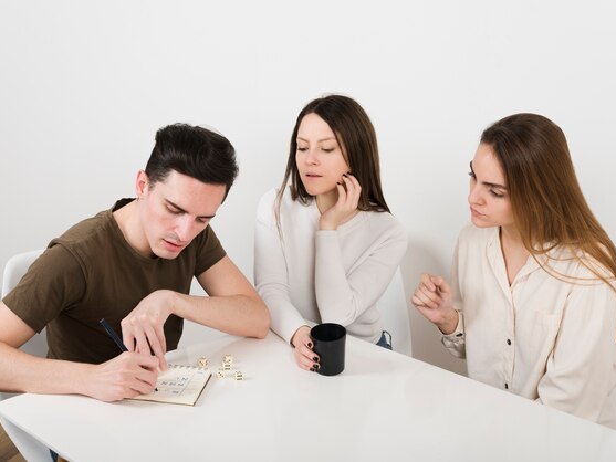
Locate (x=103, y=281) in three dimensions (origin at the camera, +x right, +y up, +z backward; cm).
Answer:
(-47, -12, -138)

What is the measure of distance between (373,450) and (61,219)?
2.30 meters

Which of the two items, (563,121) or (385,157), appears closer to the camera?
(563,121)

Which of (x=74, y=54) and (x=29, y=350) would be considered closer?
(x=29, y=350)

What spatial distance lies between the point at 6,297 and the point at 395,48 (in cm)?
146

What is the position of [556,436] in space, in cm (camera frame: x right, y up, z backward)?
(45, -37, -108)

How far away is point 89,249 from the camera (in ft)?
4.42

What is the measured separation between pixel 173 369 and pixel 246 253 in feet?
4.34

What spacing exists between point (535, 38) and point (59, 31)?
198 cm

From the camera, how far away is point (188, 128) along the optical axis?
1404 mm

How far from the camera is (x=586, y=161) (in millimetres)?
1867

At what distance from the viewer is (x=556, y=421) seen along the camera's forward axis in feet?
3.68

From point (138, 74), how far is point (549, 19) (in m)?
1.61

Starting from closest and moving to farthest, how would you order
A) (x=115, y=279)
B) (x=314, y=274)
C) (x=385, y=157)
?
(x=115, y=279), (x=314, y=274), (x=385, y=157)

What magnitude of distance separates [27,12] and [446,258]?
2.11 meters

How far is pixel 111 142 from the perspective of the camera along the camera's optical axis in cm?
268

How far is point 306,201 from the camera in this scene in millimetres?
1863

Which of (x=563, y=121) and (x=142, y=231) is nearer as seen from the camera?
(x=142, y=231)

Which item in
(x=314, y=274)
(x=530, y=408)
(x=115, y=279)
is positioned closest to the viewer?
(x=530, y=408)

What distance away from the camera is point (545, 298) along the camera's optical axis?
1483 millimetres

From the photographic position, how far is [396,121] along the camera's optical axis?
2.15 m

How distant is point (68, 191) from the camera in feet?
9.29

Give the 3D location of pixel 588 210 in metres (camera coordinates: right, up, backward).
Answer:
(0.68, 0.05, -1.46)
